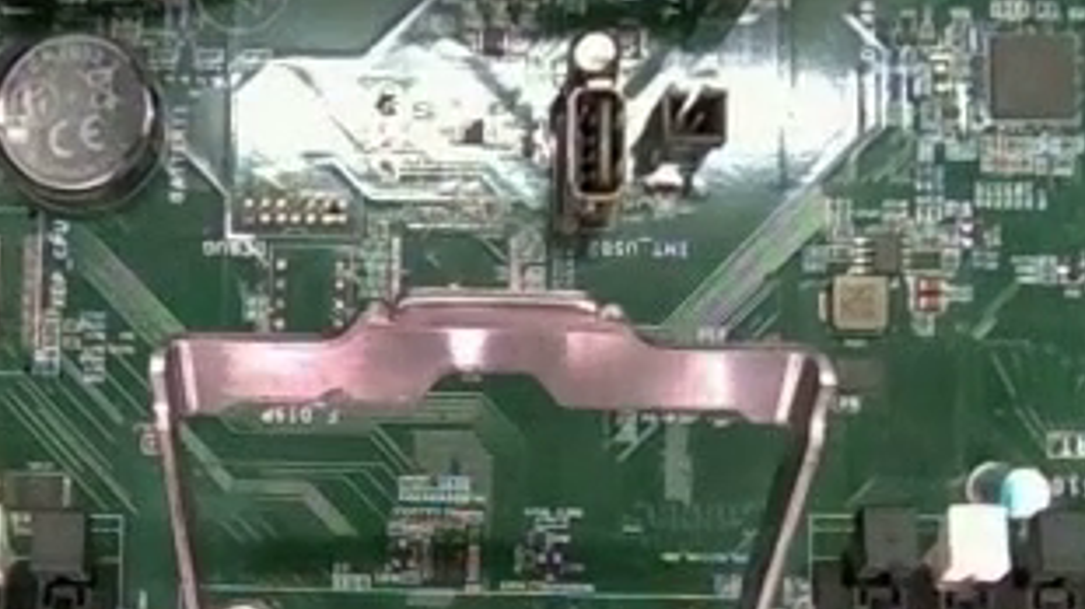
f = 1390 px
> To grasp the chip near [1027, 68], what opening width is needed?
about 1.1 cm
